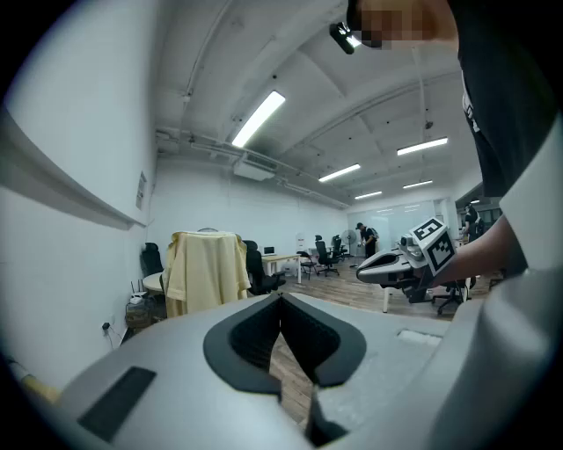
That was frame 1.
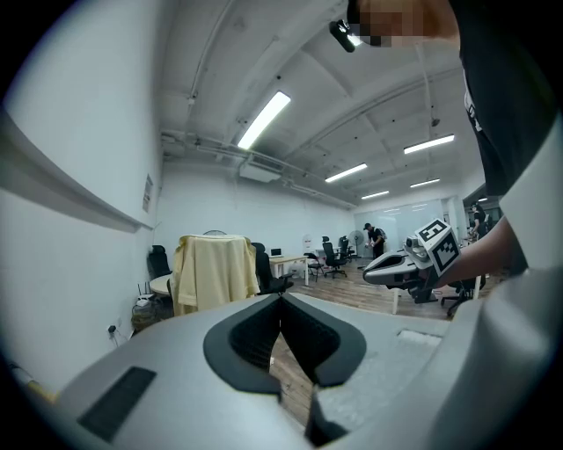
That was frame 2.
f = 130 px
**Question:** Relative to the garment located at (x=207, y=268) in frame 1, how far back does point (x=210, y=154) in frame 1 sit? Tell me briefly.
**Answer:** Point (x=210, y=154) in frame 1 is farther by 2.30 meters.

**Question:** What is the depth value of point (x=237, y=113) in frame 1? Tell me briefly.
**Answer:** Somewhere near 1.72 meters.

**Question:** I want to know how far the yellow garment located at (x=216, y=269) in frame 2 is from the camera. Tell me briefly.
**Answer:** Estimated at 0.55 meters.

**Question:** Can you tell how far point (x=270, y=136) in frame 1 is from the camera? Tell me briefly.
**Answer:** Roughly 2.81 meters from the viewpoint.

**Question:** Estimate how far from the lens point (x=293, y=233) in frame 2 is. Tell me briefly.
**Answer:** Close to 4.38 meters.

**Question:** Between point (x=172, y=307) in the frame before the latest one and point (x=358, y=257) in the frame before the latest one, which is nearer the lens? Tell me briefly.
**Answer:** Point (x=172, y=307) in the frame before the latest one.

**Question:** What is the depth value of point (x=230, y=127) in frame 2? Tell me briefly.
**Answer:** Point (x=230, y=127) in frame 2 sits about 2.05 meters away.

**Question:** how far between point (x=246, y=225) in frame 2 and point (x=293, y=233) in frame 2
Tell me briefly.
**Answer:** About 1.67 meters apart.

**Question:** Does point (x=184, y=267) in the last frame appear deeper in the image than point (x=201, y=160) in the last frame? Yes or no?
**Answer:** No.

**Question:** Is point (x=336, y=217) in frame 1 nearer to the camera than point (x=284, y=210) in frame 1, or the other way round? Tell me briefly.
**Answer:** Point (x=284, y=210) in frame 1 is nearer.

